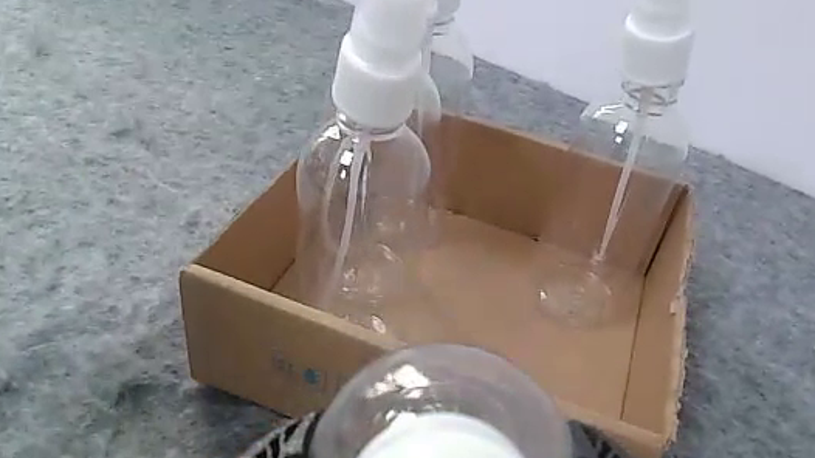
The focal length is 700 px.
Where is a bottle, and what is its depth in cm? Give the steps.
Location: (637, 132)
Opposite edges: (581, 118), (687, 153)
Size in pixels = √((687 - 581)² + (153 - 118)²) = 112 px
Actual size ≈ 4.1 cm
Depth = focal length × actual size / size in pixels = 700 × 4.1 / 112 = 25.6 cm
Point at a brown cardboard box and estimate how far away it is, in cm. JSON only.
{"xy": [265, 348], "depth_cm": 22.6}
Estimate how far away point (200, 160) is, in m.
0.358
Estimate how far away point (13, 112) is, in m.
0.365
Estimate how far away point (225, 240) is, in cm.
24.3
